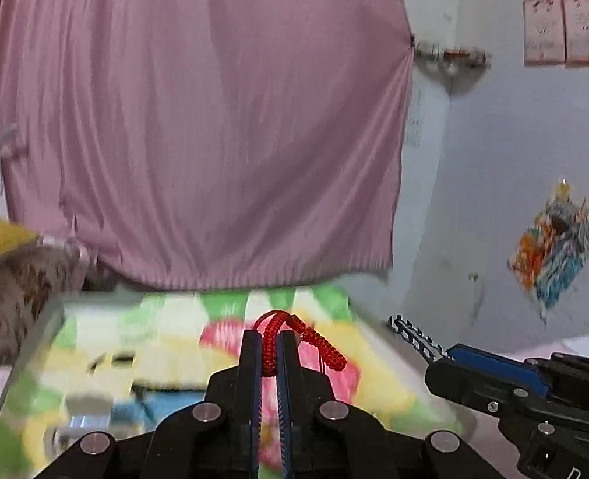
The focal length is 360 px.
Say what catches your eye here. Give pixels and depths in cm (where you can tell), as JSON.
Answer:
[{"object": "pink curtain", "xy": [157, 77], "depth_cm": 103.1}, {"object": "red braided cord bracelet", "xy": [305, 335]}]

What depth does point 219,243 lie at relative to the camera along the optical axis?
1.29m

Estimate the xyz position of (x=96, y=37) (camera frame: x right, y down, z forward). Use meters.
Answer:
(-0.647, -0.690, 0.929)

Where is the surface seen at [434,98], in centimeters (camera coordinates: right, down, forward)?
(60.3, -59.6, 136.6)

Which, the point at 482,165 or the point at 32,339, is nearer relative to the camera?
the point at 32,339

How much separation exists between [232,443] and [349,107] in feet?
4.24

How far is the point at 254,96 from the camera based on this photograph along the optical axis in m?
1.12

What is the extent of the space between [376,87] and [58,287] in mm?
1246

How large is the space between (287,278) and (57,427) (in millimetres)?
1230

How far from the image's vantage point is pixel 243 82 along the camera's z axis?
3.591ft

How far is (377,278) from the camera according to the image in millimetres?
1560

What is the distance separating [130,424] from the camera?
19.5 centimetres

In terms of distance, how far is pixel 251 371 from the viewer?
91 mm

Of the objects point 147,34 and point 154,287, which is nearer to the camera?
point 147,34

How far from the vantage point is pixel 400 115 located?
131.8 cm

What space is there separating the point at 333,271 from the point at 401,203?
407 mm

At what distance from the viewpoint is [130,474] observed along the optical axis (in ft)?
0.18

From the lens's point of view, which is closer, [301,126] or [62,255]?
[62,255]
